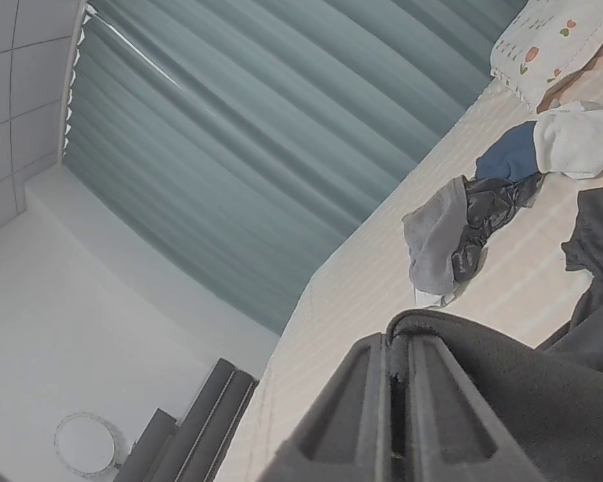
Input: How far off is the surface at <554, 332> from the surface at <242, 220>? Reply in plain English.
Output: That's roughly 7.6 feet.
Input: I want the one farther from the camera, the surface at <178, 261> or the surface at <242, 220>. Reply in plain English.
Output: Probably the surface at <178, 261>.
Input: Please give distance of the surface at <272, 279> from the surface at <178, 261>. Reply in plain English.
Output: The distance is about 3.2 feet.
Input: Let me know the depth of the surface at <505, 124>. Reply in plain English.
Output: The camera is 2.5 feet from the surface at <505, 124>.
Input: Depth to the surface at <554, 332>, please. Reply in plain English.
Output: Its depth is about 1.0 feet.
Input: what depth is the surface at <177, 29> at
Reply in plain English.
Output: 5.9 feet.
